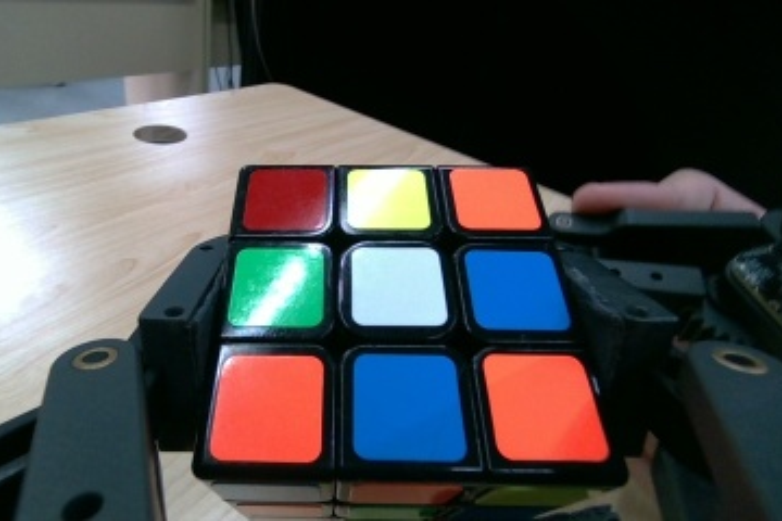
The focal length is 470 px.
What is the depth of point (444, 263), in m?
0.089
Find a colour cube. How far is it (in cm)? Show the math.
Position in the image: (405, 407)
Edges: (216, 341), (583, 341)
Apparent span = 583 − 216 = 367 px
Real span ≈ 6.2 cm
Depth = focal length × real span ÷ apparent span = 470 × 6.2 ÷ 367 = 7.9 cm
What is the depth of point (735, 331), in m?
0.125
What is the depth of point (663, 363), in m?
0.071
